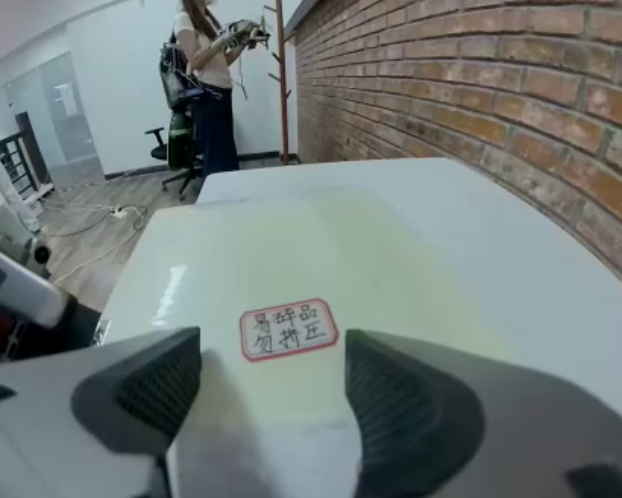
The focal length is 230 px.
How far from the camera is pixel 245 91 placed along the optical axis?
2102mm

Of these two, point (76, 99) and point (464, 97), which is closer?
point (464, 97)

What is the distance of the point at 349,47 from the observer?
86.7cm

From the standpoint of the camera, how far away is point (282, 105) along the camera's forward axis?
1.182 m

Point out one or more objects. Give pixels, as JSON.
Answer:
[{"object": "label", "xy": [290, 328]}]

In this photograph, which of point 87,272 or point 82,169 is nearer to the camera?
point 87,272

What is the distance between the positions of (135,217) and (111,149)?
4.878 feet

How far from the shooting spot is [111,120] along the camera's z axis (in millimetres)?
1819

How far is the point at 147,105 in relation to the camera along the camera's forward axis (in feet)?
6.142

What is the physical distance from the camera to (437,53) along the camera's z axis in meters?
0.454

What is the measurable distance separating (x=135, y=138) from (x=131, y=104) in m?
0.438

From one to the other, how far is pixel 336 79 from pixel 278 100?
1482 mm

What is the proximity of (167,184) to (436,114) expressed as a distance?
248.9 cm

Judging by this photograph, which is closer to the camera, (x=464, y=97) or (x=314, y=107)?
(x=464, y=97)

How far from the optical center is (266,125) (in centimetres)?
243.9

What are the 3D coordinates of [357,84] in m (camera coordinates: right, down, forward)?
(0.246, -0.760, 0.916)

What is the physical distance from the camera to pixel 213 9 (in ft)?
4.742

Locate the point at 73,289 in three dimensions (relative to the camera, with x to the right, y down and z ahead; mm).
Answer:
(-1416, 307, 948)
